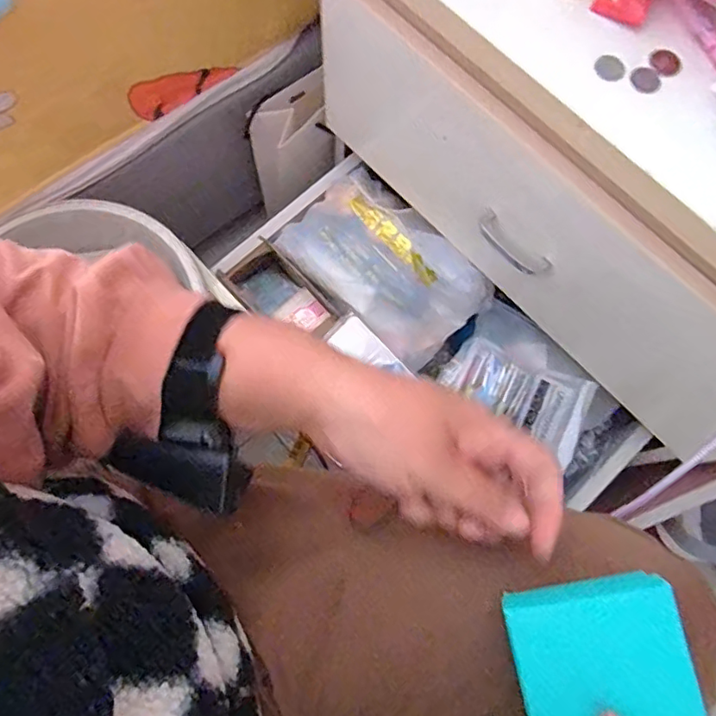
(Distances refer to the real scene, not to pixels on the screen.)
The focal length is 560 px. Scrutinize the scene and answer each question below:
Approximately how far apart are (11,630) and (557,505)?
23.9 cm

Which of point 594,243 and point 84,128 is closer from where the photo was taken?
point 84,128

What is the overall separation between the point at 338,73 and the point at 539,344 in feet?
1.274

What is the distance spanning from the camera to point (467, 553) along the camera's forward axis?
0.322 meters

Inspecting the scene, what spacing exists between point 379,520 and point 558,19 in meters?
0.334

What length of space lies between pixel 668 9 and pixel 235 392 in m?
0.359

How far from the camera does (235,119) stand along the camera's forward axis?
626mm

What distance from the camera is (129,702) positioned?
175 mm

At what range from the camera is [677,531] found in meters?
0.585

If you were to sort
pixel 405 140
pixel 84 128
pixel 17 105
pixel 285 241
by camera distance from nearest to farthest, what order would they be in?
pixel 17 105 → pixel 84 128 → pixel 285 241 → pixel 405 140

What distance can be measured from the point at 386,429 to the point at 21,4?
0.407m

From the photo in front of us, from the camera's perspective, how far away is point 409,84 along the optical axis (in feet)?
2.164

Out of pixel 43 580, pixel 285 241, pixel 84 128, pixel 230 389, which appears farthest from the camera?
pixel 285 241

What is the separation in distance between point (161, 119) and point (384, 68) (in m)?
0.260

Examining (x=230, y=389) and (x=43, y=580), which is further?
(x=230, y=389)

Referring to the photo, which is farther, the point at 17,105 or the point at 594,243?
the point at 594,243

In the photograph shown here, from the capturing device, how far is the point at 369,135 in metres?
0.696

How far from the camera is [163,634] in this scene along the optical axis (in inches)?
7.95

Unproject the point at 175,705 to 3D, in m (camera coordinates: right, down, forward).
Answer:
(-0.061, 0.116, 0.187)

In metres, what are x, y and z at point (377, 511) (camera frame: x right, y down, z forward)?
(0.011, 0.088, 0.324)

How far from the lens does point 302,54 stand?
24.91 inches

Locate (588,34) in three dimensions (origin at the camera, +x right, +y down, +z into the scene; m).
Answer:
(0.147, -0.206, 0.358)

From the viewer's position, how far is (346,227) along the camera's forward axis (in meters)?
0.584
